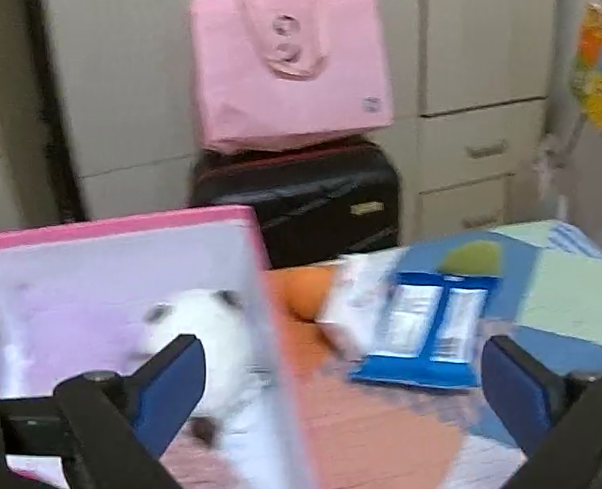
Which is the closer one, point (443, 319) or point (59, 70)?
point (443, 319)

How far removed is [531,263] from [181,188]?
2.578 feet

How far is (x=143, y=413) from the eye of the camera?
0.11m

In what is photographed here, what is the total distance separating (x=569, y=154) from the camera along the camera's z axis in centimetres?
130.5

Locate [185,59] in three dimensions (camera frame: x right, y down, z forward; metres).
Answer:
(-0.212, -0.332, 1.021)

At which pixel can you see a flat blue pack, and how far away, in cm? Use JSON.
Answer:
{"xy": [430, 329], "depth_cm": 42.8}

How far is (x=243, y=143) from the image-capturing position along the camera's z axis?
98.1 cm

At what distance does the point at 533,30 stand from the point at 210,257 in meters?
1.10

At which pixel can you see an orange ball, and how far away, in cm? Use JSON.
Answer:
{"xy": [307, 297], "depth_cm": 45.9}

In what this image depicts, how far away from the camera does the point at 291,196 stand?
3.170 feet

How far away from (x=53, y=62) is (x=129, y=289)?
71.3cm

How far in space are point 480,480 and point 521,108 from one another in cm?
116.0

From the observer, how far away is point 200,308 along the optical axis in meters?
0.38

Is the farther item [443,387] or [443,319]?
[443,319]

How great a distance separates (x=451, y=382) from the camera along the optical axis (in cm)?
38.5

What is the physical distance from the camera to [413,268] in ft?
1.72

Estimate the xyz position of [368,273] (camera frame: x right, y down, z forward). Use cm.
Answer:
(5.4, 2.3, 47.1)

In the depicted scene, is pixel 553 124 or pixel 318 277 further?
pixel 553 124

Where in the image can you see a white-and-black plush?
(212,345)

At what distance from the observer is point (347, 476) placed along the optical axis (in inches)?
13.60
